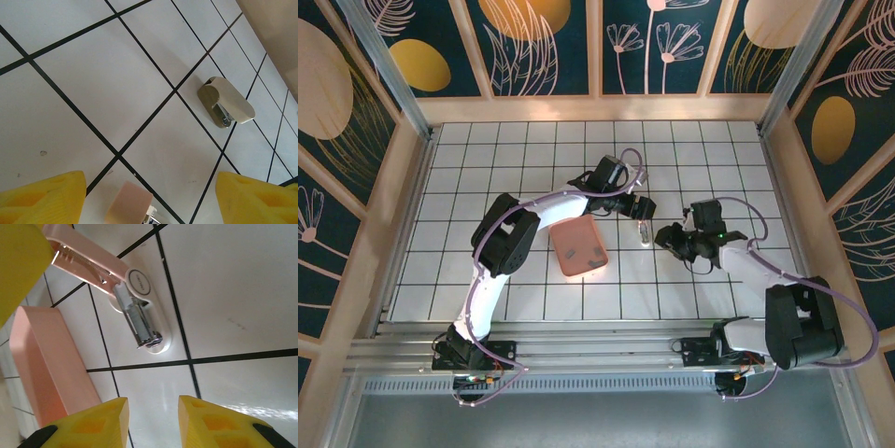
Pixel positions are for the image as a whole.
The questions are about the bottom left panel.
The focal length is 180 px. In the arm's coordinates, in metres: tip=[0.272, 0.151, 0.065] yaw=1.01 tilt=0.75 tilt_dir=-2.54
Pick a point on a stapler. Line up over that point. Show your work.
Stapler: at (140, 317)
Going straight down, the gripper lands at: (201, 373)
Gap right in the image ≈ -0.040 m
Gap up in the image ≈ 0.041 m
Image right, in the arm's axes = (cos(yaw), sin(yaw)) = (cos(1.01), sin(1.01)) = (0.532, 0.847)
Image up, in the arm's axes = (-sin(yaw), cos(yaw)) = (-0.847, 0.532)
Move = gap right * image right + gap up * image up = -0.040 * (0.532, 0.847) + 0.041 * (-0.847, 0.532) = (-0.056, -0.012) m
Goal = tip + move = (0.272, 0.151) + (-0.056, -0.012) = (0.216, 0.139) m
Length of the move = sqrt((-0.056)^2 + (-0.012)^2) = 0.057 m
Lined up before the move (within 0.02 m)? 0.057 >= 0.02, so no
